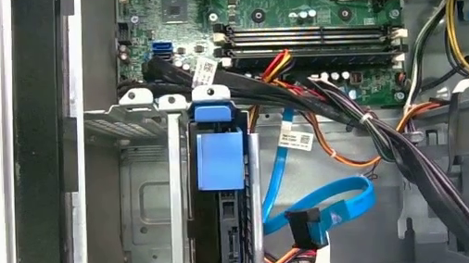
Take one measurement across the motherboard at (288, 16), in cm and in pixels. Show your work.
Real size ≈ 24.2 cm
Opposite edges: (118, 16), (400, 16)
Size in the image = 400 − 118 = 282 px
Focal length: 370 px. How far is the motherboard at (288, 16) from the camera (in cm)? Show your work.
Distance from the camera = focal length × real size ÷ size in the image = 370 × 24.2 ÷ 282 = 31.8 cm
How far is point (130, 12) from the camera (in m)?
0.310
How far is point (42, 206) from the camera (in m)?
0.149
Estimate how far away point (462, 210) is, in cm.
20.7
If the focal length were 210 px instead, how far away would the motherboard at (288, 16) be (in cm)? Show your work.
Distance from the camera = focal length × real size ÷ size in the image = 210 × 24.2 ÷ 282 = 18.0 cm
